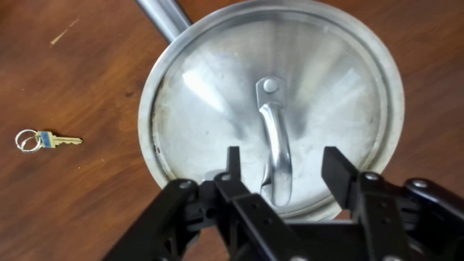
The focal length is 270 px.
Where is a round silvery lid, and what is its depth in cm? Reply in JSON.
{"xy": [294, 42], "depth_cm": 16.1}
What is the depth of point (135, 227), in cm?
9.2
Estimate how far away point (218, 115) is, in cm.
17.4
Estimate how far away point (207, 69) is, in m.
0.167
